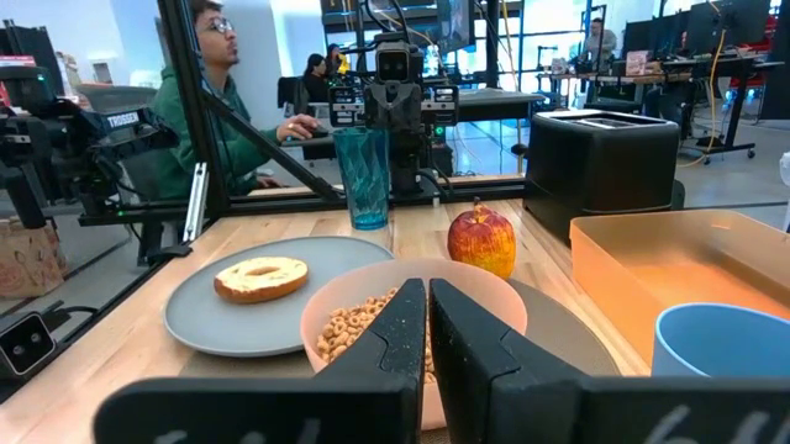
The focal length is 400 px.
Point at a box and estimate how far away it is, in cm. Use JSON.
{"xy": [31, 257], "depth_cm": 232.2}
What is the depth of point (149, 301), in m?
0.478
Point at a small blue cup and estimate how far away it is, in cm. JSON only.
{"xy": [720, 339], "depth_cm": 22.9}
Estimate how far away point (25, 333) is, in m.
0.363
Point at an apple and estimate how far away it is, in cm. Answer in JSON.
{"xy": [482, 238], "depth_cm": 41.9}
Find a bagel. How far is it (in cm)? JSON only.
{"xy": [264, 278], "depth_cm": 47.2}
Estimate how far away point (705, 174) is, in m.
3.513
